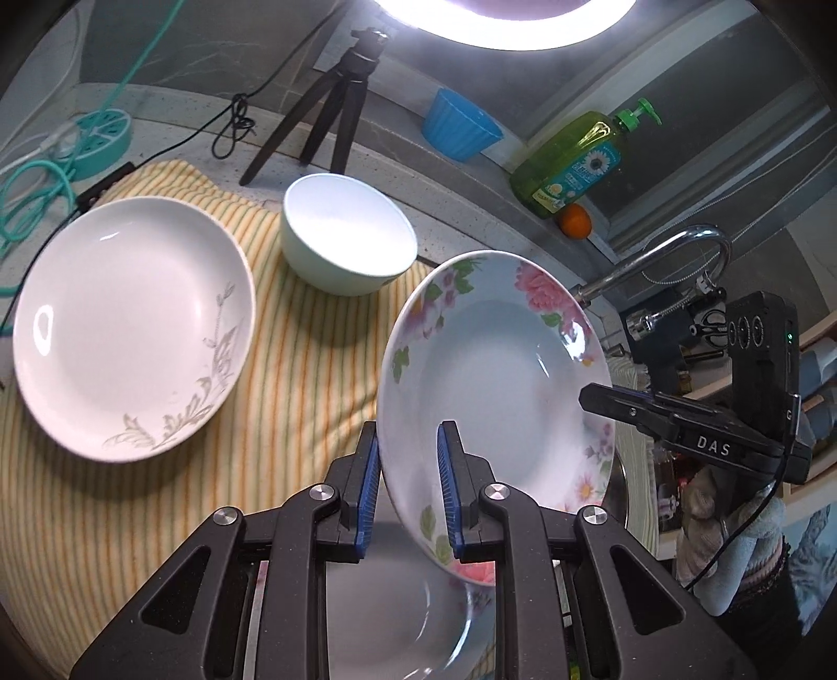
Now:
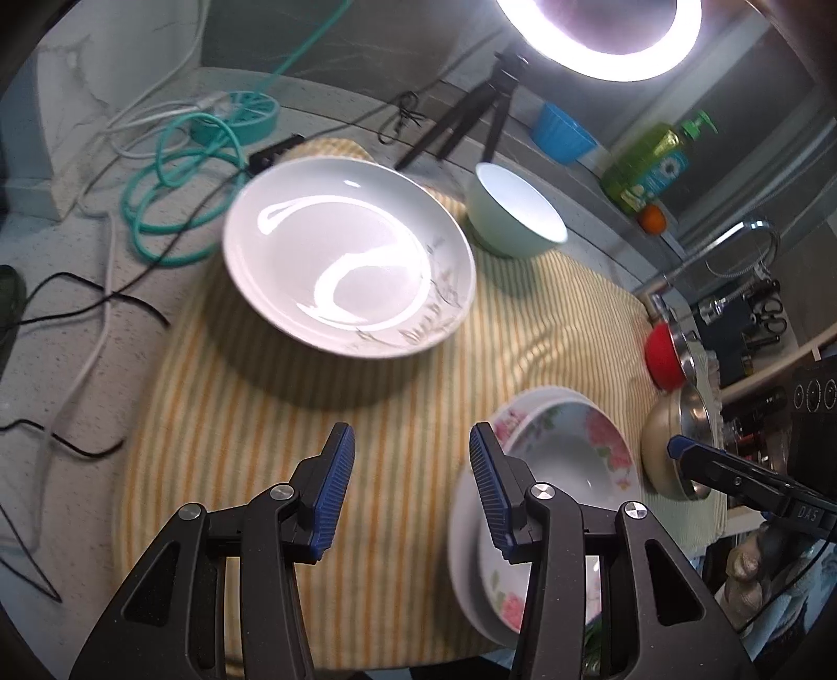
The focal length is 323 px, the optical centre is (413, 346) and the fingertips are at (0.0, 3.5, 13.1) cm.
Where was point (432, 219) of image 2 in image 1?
[225, 262]
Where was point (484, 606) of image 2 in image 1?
out of view
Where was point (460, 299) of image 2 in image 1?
[231, 370]
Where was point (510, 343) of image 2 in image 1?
[315, 415]
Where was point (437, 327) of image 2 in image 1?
[197, 412]
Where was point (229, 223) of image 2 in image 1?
[17, 310]
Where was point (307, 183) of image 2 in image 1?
[98, 237]
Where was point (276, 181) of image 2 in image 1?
[66, 242]
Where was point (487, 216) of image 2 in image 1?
[293, 250]
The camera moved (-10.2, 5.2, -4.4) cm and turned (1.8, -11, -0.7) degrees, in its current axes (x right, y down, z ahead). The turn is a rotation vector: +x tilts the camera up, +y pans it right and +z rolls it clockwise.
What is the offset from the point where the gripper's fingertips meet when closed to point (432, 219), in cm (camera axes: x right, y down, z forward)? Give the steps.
Match in image 1: (225, 262)
Lens distortion: too large to triangulate
Depth ≈ 24.5 cm
Right of the camera ≈ 1.5 cm
Down from the camera ≈ -10.2 cm
Offset = (right, down, depth) − fingertips = (1.5, -10.2, 24.5) − (0.0, 3.5, 13.1) = (1.5, -13.7, 11.4) cm
Between the fingers? no
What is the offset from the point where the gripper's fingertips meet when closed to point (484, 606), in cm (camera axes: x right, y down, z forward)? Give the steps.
Match in image 1: out of view, so can't triangulate
Depth ≈ 13.2 cm
Right of the camera ≈ 3.9 cm
Down from the camera ≈ 14.4 cm
Offset = (right, down, depth) − fingertips = (3.9, 14.4, 13.2) − (0.0, 3.5, 13.1) = (3.9, 10.9, 0.1) cm
Between the fingers? no
